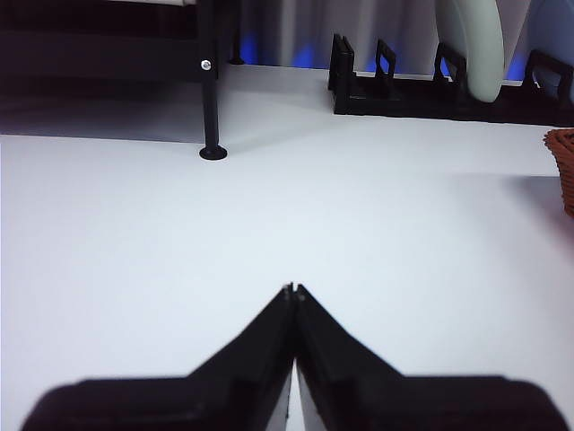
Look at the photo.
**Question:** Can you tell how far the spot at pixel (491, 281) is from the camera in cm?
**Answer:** 29.2

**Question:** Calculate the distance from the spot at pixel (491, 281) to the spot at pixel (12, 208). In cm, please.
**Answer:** 37.3

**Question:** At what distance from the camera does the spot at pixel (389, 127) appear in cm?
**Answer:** 51.6

